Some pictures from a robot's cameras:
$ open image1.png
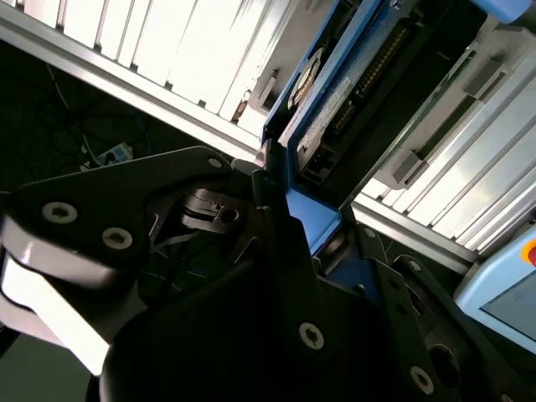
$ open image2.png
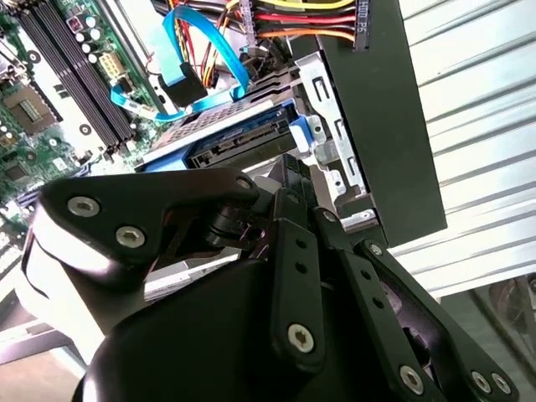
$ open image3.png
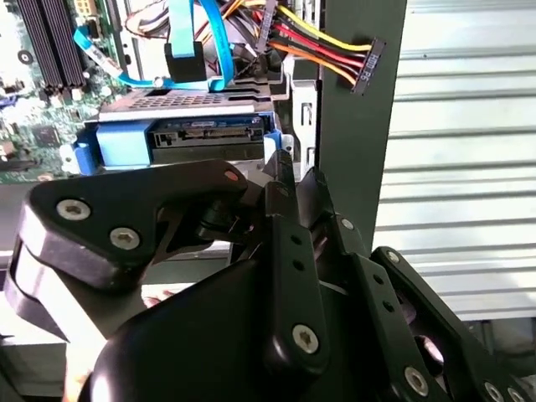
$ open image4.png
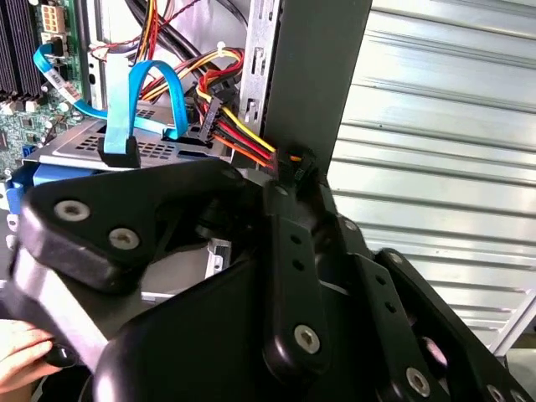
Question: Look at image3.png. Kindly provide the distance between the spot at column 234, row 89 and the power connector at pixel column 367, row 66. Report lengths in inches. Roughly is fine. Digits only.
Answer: 5

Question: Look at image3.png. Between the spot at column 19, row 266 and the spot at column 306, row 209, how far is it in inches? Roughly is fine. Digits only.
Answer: 4

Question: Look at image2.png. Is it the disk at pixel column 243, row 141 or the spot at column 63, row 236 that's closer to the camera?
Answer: spot at column 63, row 236

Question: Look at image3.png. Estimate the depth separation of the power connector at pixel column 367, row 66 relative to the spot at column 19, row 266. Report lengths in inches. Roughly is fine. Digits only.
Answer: 3

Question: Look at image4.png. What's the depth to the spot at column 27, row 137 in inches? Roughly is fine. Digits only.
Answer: 12

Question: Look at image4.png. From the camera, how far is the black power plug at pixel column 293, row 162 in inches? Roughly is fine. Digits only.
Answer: 6

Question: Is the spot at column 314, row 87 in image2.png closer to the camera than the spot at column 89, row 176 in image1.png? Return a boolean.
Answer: False

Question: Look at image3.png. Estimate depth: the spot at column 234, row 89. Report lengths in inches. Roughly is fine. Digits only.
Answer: 9

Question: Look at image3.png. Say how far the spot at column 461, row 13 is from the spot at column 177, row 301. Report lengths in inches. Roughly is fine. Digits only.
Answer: 14

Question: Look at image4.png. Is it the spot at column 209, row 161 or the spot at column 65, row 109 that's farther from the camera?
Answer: spot at column 65, row 109

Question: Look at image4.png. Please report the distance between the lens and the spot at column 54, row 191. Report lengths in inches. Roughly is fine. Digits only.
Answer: 3

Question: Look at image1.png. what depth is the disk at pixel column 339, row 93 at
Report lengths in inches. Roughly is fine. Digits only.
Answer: 5

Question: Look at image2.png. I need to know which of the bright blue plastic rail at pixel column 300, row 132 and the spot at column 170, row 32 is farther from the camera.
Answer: bright blue plastic rail at pixel column 300, row 132

